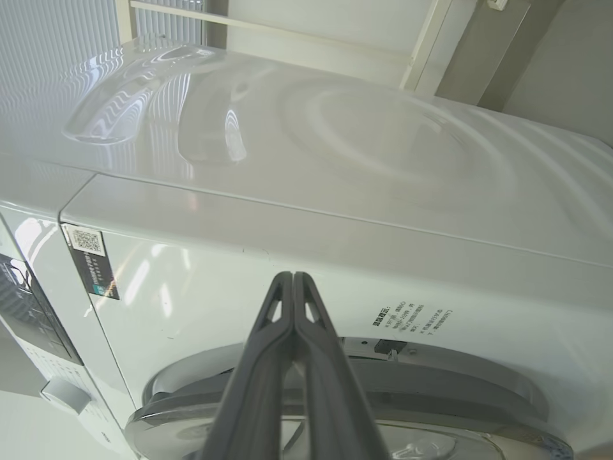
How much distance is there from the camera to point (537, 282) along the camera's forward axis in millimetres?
234

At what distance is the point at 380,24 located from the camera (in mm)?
782

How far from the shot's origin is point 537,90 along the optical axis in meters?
0.778

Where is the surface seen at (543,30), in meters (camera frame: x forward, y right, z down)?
(0.732, 0.542, -0.454)

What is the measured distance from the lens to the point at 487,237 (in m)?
0.265

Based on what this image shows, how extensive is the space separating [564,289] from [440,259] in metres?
0.092

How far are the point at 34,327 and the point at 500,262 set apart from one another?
1.305 feet

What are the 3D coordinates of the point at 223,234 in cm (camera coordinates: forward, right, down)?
(20.2, -5.3, 0.3)

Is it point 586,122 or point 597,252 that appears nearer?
point 597,252

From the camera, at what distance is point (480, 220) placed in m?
0.285

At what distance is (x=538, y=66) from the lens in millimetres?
773

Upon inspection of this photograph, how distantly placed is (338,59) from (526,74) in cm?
46.9

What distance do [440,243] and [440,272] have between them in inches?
1.33

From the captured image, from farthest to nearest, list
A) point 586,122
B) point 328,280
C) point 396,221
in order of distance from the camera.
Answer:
point 586,122 > point 396,221 > point 328,280

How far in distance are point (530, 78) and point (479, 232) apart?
2.513 feet

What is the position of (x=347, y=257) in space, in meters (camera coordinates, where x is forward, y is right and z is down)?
(0.214, 0.027, 0.018)

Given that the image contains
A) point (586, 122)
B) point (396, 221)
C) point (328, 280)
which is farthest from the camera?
point (586, 122)

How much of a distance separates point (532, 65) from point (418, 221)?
806 millimetres

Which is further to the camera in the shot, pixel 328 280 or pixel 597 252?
pixel 597 252

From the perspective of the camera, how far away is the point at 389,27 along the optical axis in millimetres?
786

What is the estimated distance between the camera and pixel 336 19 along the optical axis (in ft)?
2.546

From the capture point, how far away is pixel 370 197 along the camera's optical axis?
27.5 cm
